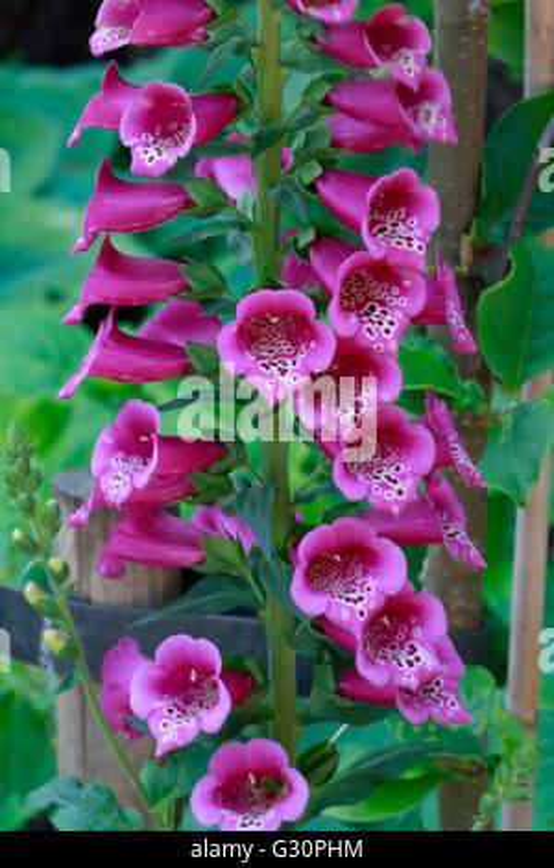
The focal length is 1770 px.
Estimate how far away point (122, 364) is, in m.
0.73
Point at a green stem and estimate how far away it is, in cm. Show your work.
Pixel: (98, 708)
Edge pixels: (54, 586), (154, 824)
Size in pixels = √((154 - 54)² + (824 - 586)²) = 258 px
True size ≈ 11.3 cm
Depth = focal length · true size / size in pixels = 1770 · 11.3 / 258 = 77.5 cm
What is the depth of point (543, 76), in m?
0.88
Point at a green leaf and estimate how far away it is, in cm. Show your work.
Pixel: (209, 599)
Edge pixels: (139, 621), (250, 590)
Size in pixels = √((250 - 139)² + (621 - 590)²) = 115 px
True size ≈ 4.9 cm
Depth = focal length · true size / size in pixels = 1770 · 4.9 / 115 = 75.4 cm
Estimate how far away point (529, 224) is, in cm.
88.2
